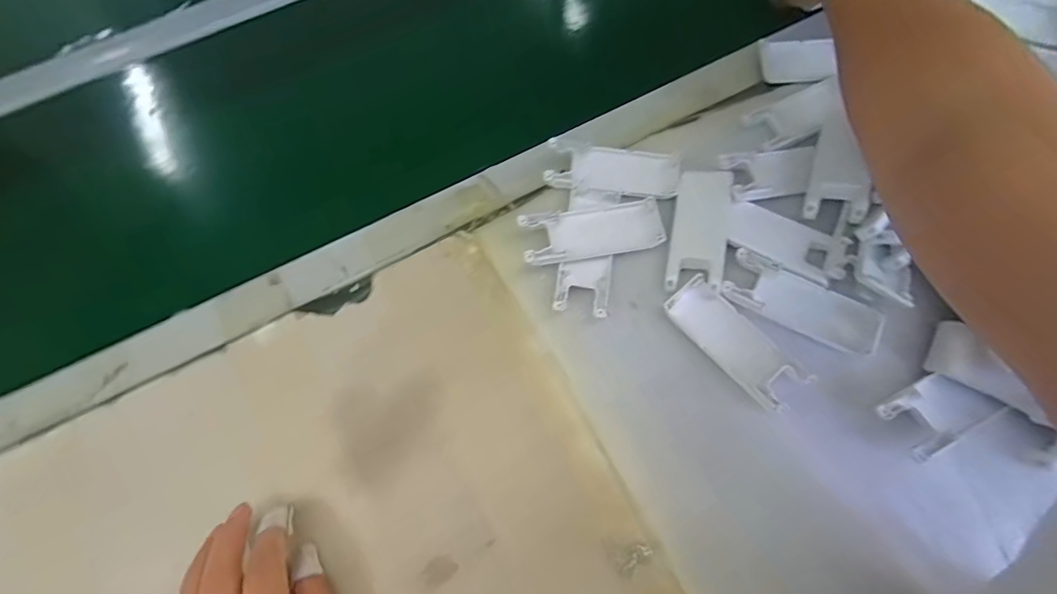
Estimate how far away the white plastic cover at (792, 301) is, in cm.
33.0
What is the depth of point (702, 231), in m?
0.34
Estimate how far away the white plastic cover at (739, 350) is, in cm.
32.3
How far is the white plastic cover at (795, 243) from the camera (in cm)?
33.6
